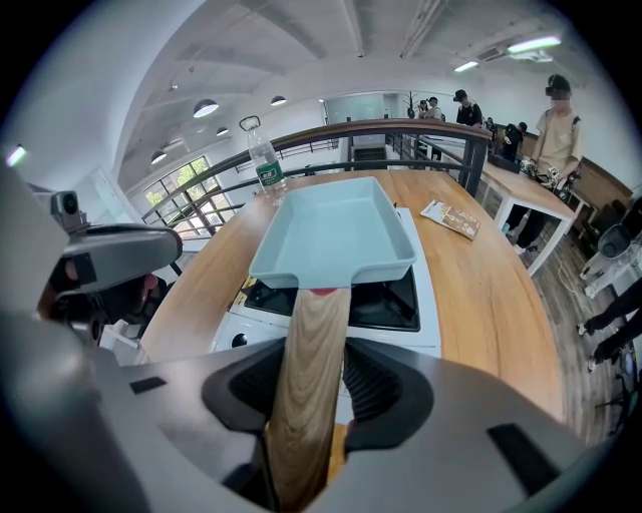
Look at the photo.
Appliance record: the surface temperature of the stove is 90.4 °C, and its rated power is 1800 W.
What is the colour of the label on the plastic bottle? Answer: The label on the bottle is green.
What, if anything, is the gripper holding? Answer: The gripper is holding the wooden handle of a pan.
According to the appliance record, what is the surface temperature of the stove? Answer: 90.4 °C
Compute the depth of the small packet near (451, 219) in camera coordinates. Answer: approx. 0.299 metres
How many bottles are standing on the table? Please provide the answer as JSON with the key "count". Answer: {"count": 1}
